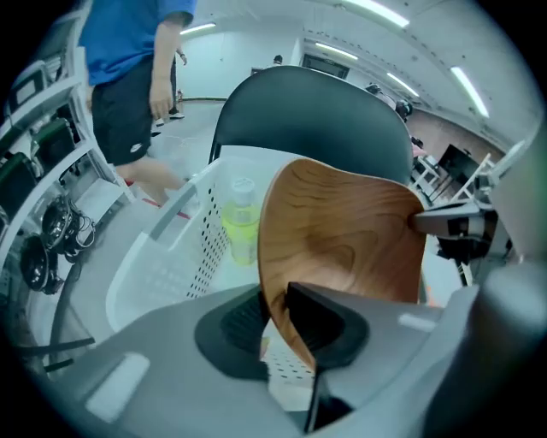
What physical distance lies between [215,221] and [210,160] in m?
0.14

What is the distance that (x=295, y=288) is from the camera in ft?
0.28

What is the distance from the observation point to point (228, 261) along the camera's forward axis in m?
0.28

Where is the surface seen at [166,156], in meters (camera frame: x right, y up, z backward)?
(-1.327, 0.726, -1.164)

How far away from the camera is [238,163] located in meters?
0.19

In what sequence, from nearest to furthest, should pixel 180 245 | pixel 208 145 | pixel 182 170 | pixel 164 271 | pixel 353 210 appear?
pixel 164 271
pixel 180 245
pixel 353 210
pixel 182 170
pixel 208 145

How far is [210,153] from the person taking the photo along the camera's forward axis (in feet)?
0.77

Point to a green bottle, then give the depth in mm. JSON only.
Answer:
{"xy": [242, 226], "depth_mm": 158}

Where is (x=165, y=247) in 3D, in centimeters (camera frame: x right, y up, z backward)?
(-12.2, -3.2, -11.2)

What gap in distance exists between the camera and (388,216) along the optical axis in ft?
0.53

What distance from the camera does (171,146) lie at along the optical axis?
131.0cm

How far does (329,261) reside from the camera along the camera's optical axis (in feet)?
0.54

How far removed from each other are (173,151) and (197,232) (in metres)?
1.82

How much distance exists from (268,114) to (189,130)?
7.922ft

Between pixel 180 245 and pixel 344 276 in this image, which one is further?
pixel 344 276

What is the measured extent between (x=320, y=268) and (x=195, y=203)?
18.3cm

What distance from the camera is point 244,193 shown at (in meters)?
0.13

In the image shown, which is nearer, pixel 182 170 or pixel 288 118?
pixel 288 118

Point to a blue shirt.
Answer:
(125,38)
